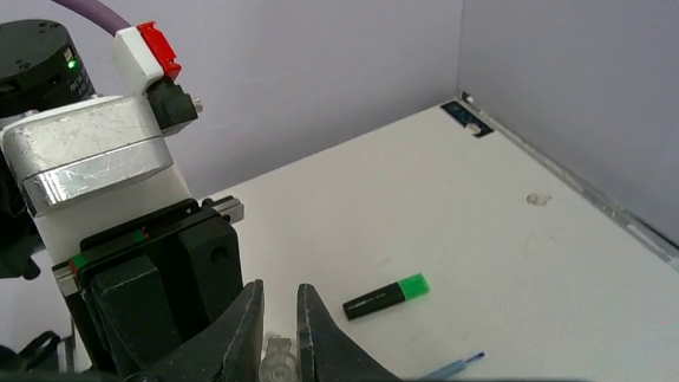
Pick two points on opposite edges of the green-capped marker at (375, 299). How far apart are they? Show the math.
True size ≈ 9.8 cm
Endpoints: (345, 311), (426, 282)
Apparent size = √((426 - 345)² + (311 - 282)²) = 86 px
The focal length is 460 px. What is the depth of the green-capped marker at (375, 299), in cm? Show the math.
Depth = focal length · true size / apparent size = 460 · 9.8 / 86 = 52.4 cm
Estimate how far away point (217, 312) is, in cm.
18.3
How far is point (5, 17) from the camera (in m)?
0.531
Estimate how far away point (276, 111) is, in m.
0.760
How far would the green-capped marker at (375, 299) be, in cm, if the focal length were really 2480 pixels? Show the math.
Depth = focal length · true size / apparent size = 2480 · 9.8 / 86 = 282.6 cm
